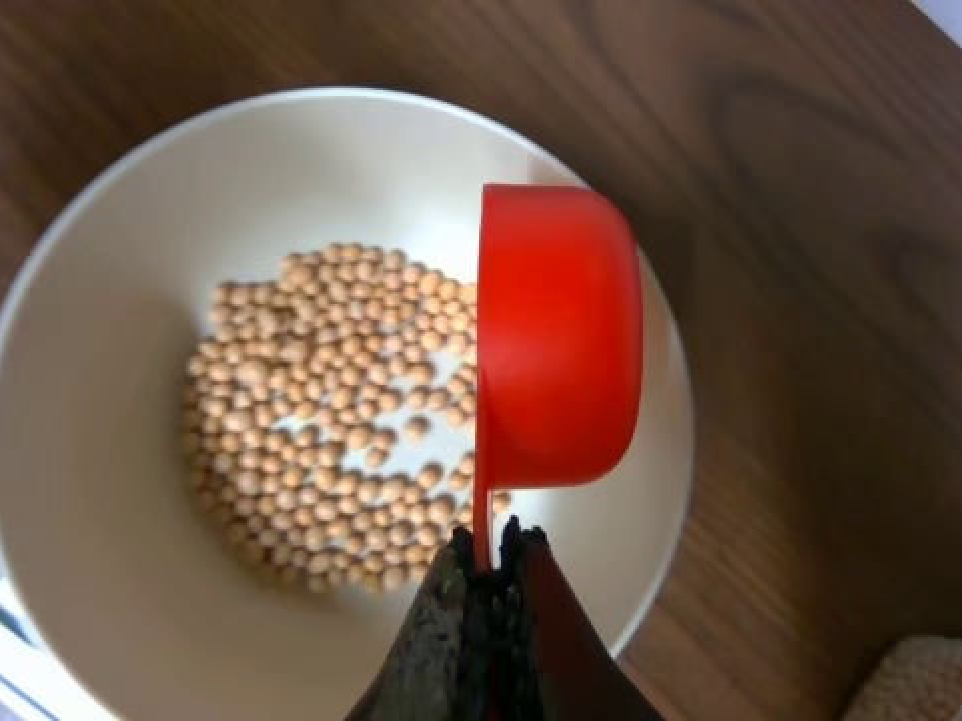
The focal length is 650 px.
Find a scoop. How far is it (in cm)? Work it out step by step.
Position in the image: (562, 301)
Opposite edges: (479, 377), (639, 379)
Apparent size = √((639 − 479)² + (379 − 377)²) = 160 px
True size ≈ 2.5 cm
Depth = focal length × true size ÷ apparent size = 650 × 2.5 ÷ 160 = 10.2 cm
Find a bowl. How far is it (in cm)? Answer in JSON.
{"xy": [307, 169], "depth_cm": 18.2}
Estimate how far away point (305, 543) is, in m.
0.206
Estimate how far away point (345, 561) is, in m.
0.207
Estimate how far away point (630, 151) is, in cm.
28.0
